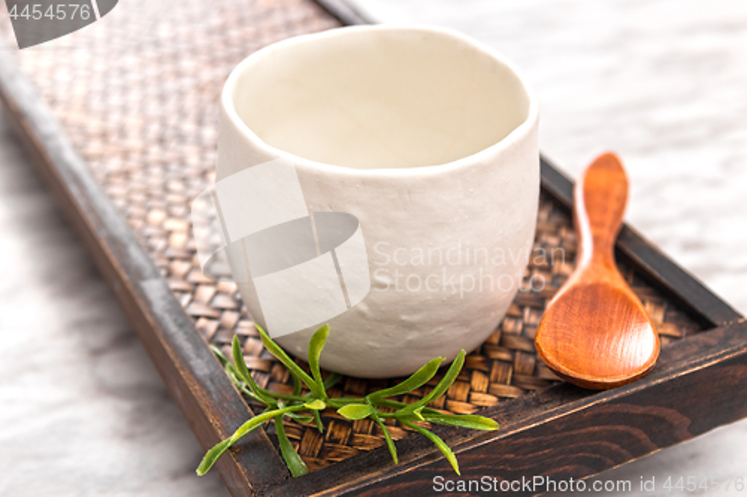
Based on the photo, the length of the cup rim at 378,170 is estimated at 7.5cm.
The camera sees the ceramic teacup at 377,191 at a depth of 27.0cm.
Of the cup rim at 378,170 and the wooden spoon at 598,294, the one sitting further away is the wooden spoon.
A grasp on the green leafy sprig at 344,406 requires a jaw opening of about 3.7cm.
